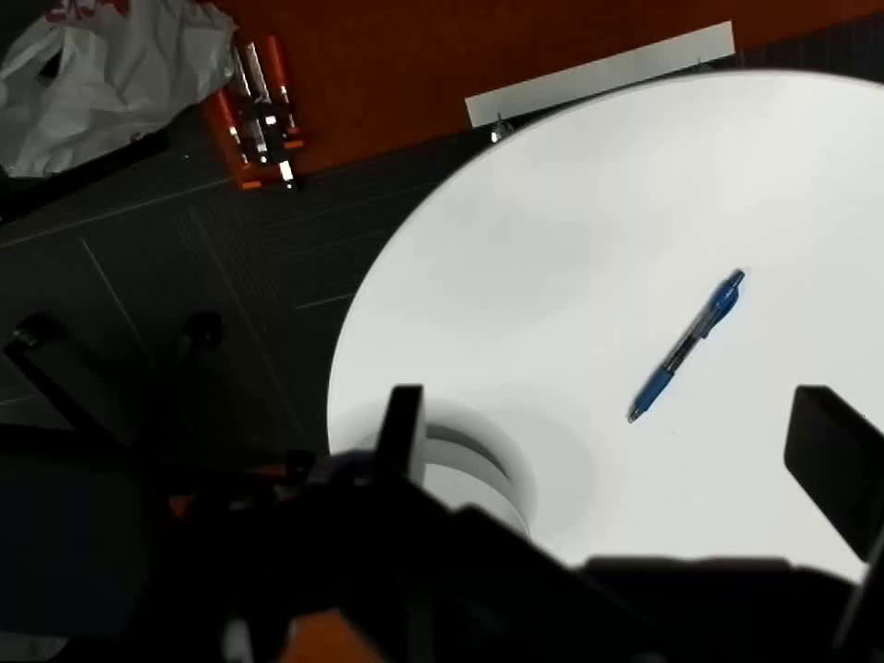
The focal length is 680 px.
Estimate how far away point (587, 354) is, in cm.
49.3
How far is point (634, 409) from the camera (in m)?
0.499
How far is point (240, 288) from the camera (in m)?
1.370
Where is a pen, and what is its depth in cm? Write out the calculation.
Pixel: (724, 297)
Endpoints: (630, 422), (743, 273)
Span in the image = sqrt((743 - 630)^2 + (422 - 273)^2) = 187 px
Physical span ≈ 13.3 cm
Distance = focal length * physical span / span in the image = 680 * 13.3 / 187 = 48.4 cm
